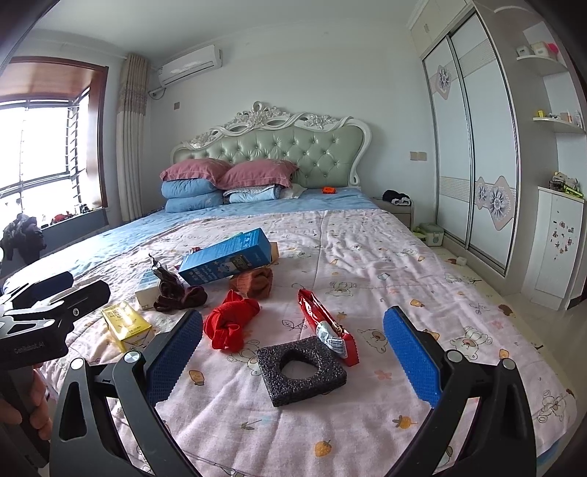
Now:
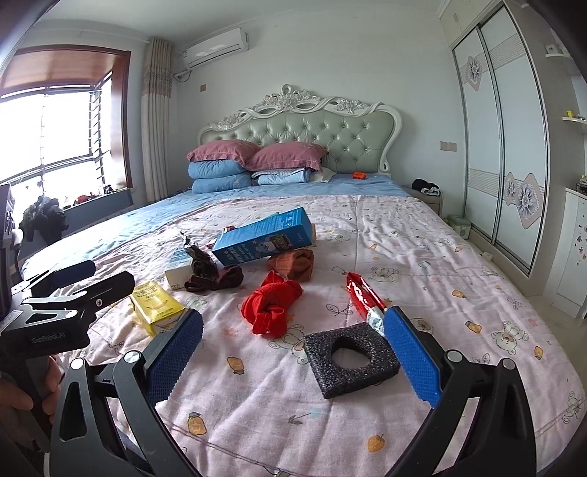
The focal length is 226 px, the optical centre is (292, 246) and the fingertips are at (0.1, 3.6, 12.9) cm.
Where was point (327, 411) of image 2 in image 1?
[277, 418]
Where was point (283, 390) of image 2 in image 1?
[237, 399]
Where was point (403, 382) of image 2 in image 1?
[352, 391]
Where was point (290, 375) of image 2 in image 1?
[244, 386]
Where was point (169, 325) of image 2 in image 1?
[137, 342]
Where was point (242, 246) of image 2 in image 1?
[205, 267]
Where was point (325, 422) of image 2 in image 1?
[275, 428]
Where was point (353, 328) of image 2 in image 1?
[302, 342]
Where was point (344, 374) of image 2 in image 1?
[290, 384]
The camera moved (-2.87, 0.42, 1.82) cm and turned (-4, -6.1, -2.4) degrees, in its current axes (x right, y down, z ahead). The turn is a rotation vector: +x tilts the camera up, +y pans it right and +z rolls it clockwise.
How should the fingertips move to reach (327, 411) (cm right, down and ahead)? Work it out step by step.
Same point in image 1: (277, 418)
Lens distortion: too large to triangulate
Depth ~ 13.4 cm
Right of the camera ~ 2.7 cm
Down from the camera ~ 12.3 cm
From the fingertips = (right, down, depth) - fingertips = (2.7, 12.3, 13.4) - (0.1, 3.6, 12.9) = (2.6, 8.7, 0.5) cm
If I closed now, would that point be between the fingertips? no
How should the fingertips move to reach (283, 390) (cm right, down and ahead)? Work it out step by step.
Same point in image 1: (237, 399)
Lens distortion: too large to triangulate
Depth ~ 15.9 cm
Right of the camera ~ -0.7 cm
Down from the camera ~ 11.8 cm
From the fingertips = (right, down, depth) - fingertips = (-0.7, 11.8, 15.9) - (0.1, 3.6, 12.9) = (-0.8, 8.2, 3.0) cm
If I closed now, would that point be between the fingertips? no
